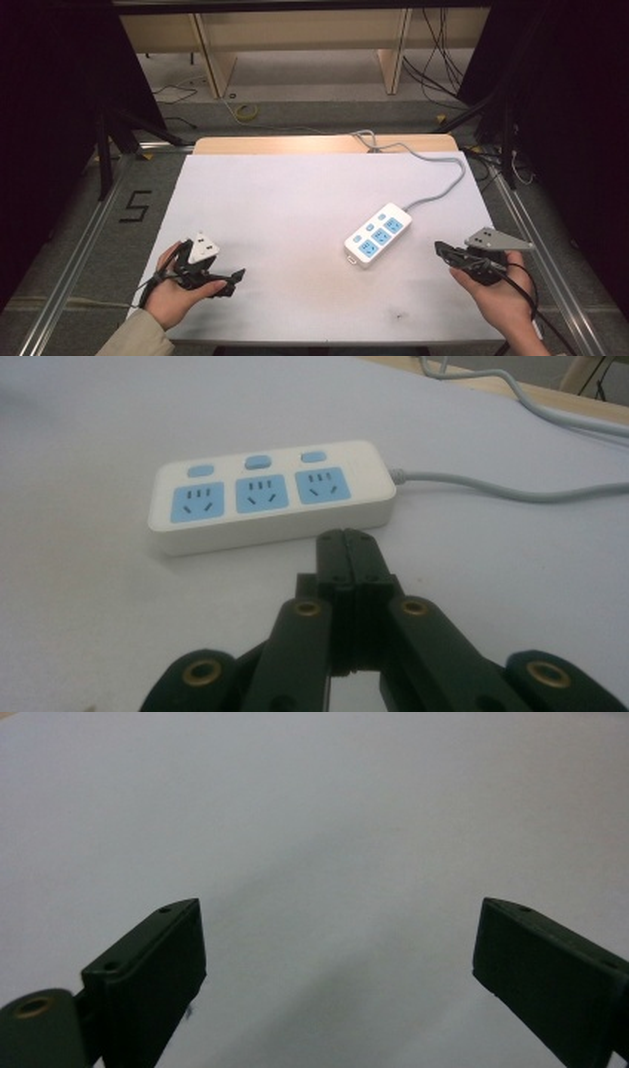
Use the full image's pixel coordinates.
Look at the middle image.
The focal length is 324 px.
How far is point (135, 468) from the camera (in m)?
0.285
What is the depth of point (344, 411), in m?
0.343
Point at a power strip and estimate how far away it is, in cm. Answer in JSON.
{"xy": [270, 503], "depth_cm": 21.3}
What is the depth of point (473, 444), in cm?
30.7
